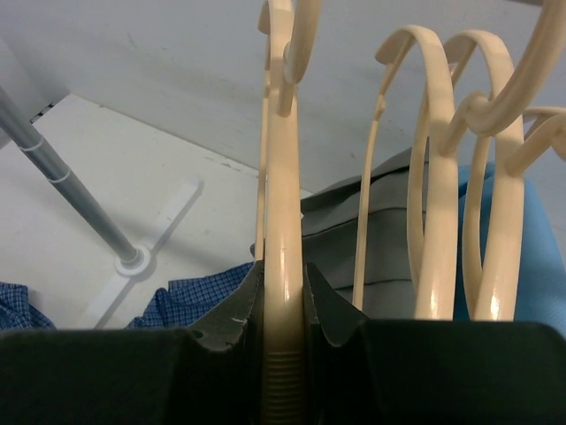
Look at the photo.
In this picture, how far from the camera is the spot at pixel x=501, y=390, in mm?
30 millimetres.
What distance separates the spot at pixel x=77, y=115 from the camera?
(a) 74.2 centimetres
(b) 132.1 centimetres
(a)
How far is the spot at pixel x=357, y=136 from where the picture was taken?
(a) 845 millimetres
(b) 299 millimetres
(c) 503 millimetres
(c)
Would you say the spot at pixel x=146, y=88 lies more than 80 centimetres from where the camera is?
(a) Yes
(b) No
(b)
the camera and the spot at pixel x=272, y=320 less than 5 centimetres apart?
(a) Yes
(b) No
(b)
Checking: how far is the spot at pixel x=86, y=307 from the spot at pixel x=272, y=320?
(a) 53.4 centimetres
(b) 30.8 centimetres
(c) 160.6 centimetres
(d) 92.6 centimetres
(a)
